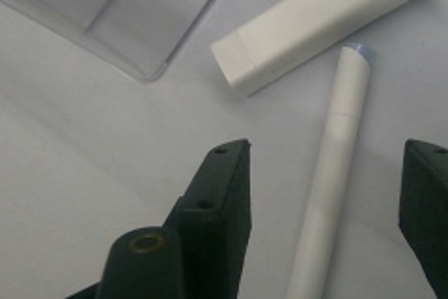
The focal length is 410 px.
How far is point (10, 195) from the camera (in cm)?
17.7
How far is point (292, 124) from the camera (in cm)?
16.1
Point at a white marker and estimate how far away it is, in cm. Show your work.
Position in the image: (351, 81)
Edge pixels: (308, 205), (341, 212)
Apparent span = √((341 - 308)² + (212 - 205)²) = 34 px
Actual span ≈ 1.2 cm
Depth = focal length · actual span / apparent span = 410 · 1.2 / 34 = 14.5 cm
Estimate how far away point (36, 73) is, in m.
0.183
